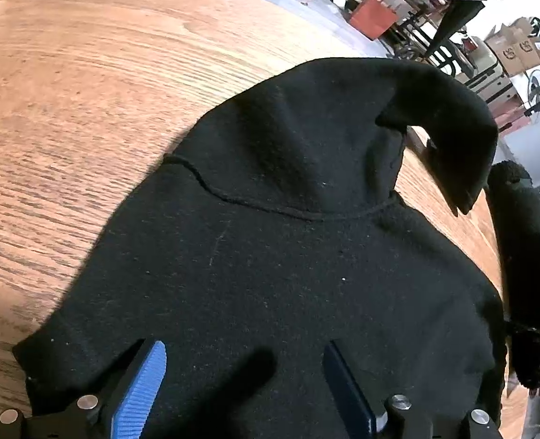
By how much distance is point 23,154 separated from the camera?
0.112m

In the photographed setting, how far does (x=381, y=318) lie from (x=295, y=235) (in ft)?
0.262

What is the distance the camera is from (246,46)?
0.227 metres

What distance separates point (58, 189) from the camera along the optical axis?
116 mm

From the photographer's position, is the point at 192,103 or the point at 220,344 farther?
the point at 192,103

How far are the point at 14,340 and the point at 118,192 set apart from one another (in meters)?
0.087

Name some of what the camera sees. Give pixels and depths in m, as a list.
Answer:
- black hoodie [271, 275]: 0.146 m
- wooden worktop [12, 143]: 0.110 m

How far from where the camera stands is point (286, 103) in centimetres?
16.5

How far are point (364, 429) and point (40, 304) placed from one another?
0.134 metres

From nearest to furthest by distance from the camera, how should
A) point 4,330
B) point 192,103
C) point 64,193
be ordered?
point 4,330 < point 64,193 < point 192,103

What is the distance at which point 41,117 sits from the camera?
123 mm

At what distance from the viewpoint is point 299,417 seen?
12.1 centimetres

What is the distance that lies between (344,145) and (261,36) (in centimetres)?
14.6

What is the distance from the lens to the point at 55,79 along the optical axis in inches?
5.31

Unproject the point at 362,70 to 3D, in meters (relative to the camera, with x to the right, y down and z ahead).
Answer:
(0.069, -0.112, 0.190)

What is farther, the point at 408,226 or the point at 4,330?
the point at 408,226

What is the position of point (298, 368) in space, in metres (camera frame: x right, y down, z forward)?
(0.016, 0.074, 0.133)

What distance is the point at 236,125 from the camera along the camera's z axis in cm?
16.3
